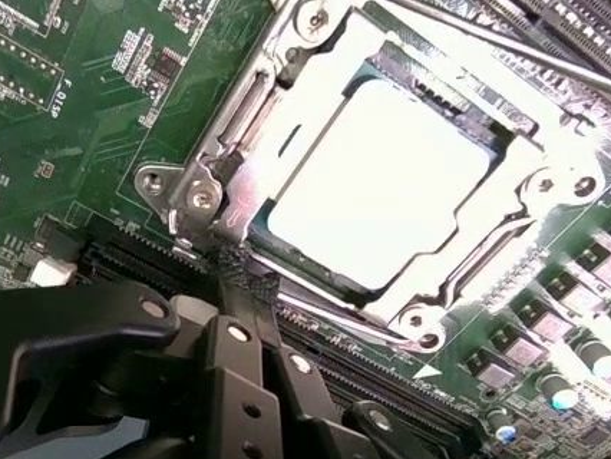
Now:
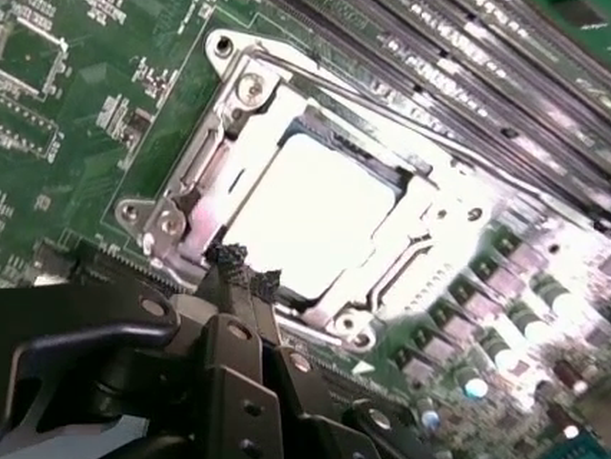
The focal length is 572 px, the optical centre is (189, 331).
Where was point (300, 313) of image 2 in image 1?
[358, 307]
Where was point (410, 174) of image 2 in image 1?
[510, 133]
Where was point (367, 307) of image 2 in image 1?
[440, 301]
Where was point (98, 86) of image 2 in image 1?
[114, 17]
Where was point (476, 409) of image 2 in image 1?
[559, 422]
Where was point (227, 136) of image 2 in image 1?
[279, 83]
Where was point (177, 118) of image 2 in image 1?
[215, 59]
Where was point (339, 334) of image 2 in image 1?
[403, 333]
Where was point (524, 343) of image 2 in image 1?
out of view
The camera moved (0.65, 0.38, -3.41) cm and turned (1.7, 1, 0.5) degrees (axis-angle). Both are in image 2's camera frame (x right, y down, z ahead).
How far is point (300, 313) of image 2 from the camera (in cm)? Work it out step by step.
Match in image 1: (358, 307)
Lens distortion: small
Corrected for the turn = (358, 307) rotated by (-1.7, -1, -0.5) degrees = (347, 323)
Parallax in x = 347 - 300 = 47 px
Pixels from centre = 347 - 189 = 158 px
Depth = (focal length × move right - pixels from centre × move ahead) / parallax = (572 × 0.65 - 158 × (-3.41)) / 47 = (371.8 - (-538.78)) / 47 = 910.58 / 47 = 19.4 cm
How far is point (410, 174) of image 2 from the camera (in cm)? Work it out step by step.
Match in image 1: (510, 133)
Lens distortion: small
Corrected for the turn = (510, 133) rotated by (-1.7, -1, -0.5) degrees = (492, 151)
Parallax in x = 492 - 410 = 82 px
Pixels from centre = 492 - 189 = 303 px
Depth = (focal length × move right - pixels from centre × move ahead) / parallax = (572 × 0.65 - 303 × (-3.41)) / 82 = (371.8 - (-1033.23)) / 82 = 1405.03 / 82 = 17.1 cm
